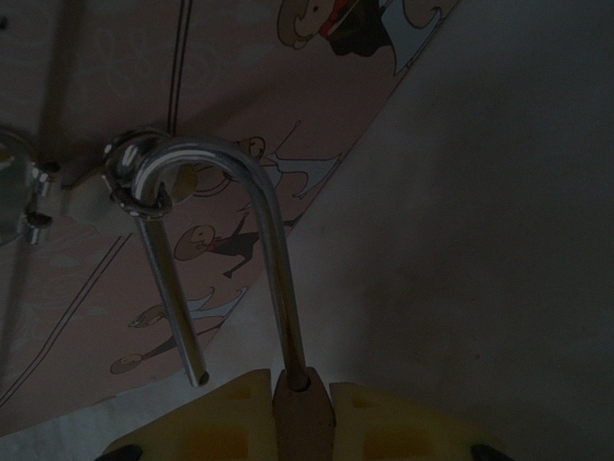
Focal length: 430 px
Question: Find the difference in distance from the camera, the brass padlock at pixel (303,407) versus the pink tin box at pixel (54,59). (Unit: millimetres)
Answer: 25

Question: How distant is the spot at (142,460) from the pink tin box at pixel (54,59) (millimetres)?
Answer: 59

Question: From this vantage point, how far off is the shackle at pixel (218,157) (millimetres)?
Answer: 75

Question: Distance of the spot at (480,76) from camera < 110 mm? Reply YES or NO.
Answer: YES.

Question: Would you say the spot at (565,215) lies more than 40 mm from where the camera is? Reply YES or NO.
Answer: YES.

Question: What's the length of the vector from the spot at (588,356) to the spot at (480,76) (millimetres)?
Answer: 56

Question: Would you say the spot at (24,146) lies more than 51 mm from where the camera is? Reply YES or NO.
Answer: YES.

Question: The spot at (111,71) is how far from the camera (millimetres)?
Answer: 66

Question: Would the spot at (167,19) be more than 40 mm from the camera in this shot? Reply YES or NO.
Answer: YES.

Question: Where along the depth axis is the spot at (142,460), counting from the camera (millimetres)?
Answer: 59

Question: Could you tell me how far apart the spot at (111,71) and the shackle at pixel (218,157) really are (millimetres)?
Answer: 21

